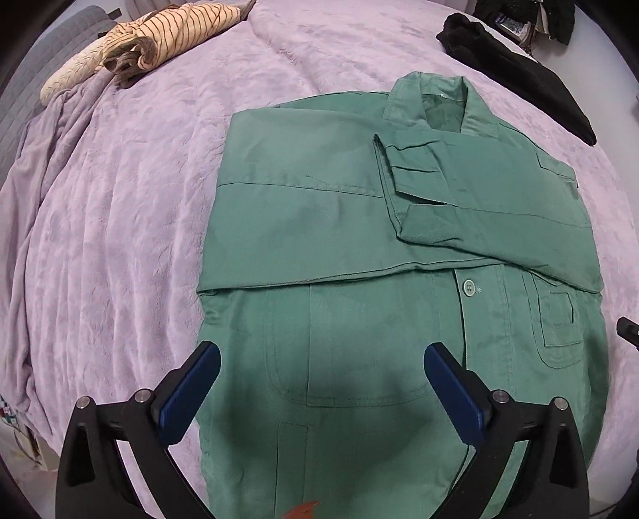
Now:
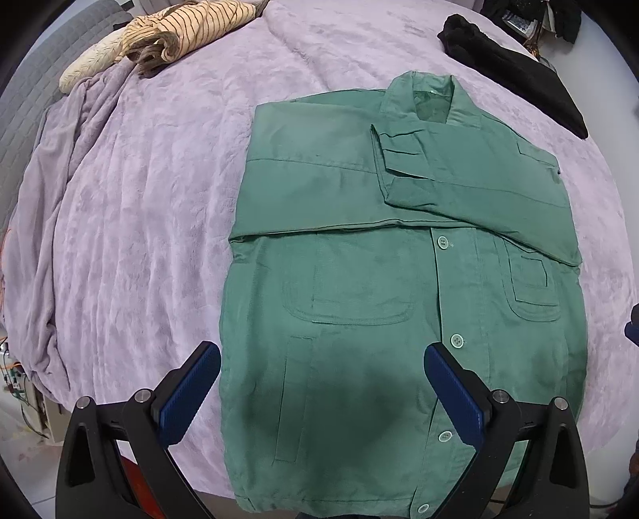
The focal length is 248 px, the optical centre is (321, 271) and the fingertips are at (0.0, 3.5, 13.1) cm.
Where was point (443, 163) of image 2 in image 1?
[463, 184]
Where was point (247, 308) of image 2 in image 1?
[224, 387]
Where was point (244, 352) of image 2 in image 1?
[225, 440]
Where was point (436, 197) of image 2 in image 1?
[460, 229]
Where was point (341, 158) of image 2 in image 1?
[337, 179]
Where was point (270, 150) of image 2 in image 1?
[246, 171]
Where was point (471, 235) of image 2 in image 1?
[499, 275]
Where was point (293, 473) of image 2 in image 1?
out of view
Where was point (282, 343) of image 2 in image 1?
[271, 431]
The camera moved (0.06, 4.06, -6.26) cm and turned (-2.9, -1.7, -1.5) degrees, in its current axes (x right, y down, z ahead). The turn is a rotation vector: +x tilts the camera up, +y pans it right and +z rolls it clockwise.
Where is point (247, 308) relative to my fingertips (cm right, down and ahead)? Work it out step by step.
Same point in image 1: (224, 387)
Lens distortion: too large to triangulate
Estimated depth ~ 22.9 cm
Right of the camera ~ -7.1 cm
Down from the camera ~ 3.5 cm
From the fingertips = (right, down, depth) - fingertips = (-7.1, 3.5, 22.9) - (0.0, 3.5, 13.1) = (-7.1, 0.0, 9.8) cm
Is that point where the fingertips would close? no
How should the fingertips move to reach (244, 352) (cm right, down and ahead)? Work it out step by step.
Same point in image 1: (225, 440)
Lens distortion: too large to triangulate
Estimated depth ~ 21.7 cm
Right of the camera ~ -7.3 cm
Down from the camera ~ 7.6 cm
From the fingertips = (right, down, depth) - fingertips = (-7.3, 7.6, 21.7) - (0.0, 3.5, 13.1) = (-7.3, 4.1, 8.6) cm
Is that point where the fingertips would close? no
